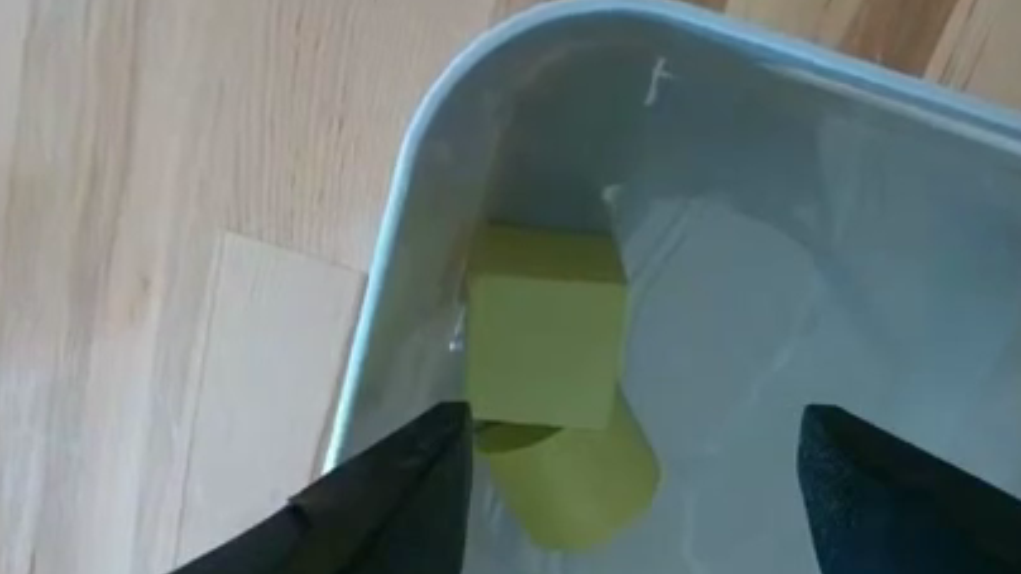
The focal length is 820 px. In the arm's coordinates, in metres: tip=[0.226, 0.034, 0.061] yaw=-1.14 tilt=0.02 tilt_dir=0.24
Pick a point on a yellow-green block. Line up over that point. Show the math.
Yellow-green block: pixel (547, 281)
Spot straight below the gripper: (632, 334)
Error right in the image ≈ -0.015 m
Error up in the image ≈ 0.010 m
Image right, in the arm's axes = (cos(yaw), sin(yaw)) = (cos(-1.14), sin(-1.14)) = (0.418, -0.909)
Image up, in the arm's axes = (-sin(yaw), cos(yaw)) = (0.909, 0.418)
Move = error right × image right + error up × image up = -0.015 × (0.418, -0.909) + 0.010 × (0.909, 0.418) = (0.003, 0.018) m
Goal = tip + move = (0.226, 0.034) + (0.003, 0.018) = (0.229, 0.052) m
Length of the move = √(0.003² + 0.018²) = 0.018 m
Lined up before the move (within 0.02 m)? 0.018 < 0.02, so yes
